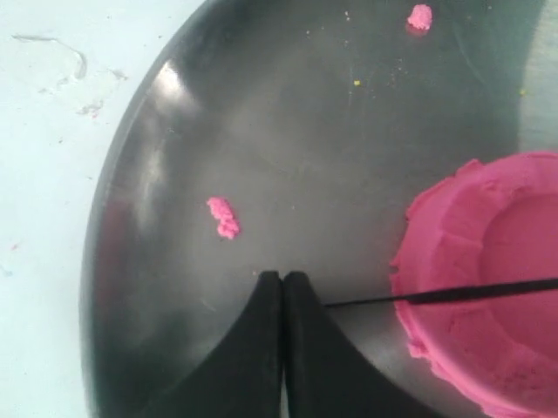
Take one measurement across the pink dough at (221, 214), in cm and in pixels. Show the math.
Physical span ≈ 1.5 cm
Edges: (213, 197), (233, 238)
Span in the image = √((233 − 213)² + (238 − 197)²) = 46 px
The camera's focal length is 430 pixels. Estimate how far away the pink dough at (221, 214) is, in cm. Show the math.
Depth = focal length × physical span ÷ span in the image = 430 × 1.5 ÷ 46 = 14.0 cm
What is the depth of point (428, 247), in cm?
10.9
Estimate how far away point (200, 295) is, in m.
0.134
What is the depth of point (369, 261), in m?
0.136
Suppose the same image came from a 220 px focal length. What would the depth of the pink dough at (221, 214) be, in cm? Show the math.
Depth = focal length × physical span ÷ span in the image = 220 × 1.5 ÷ 46 = 7.2 cm
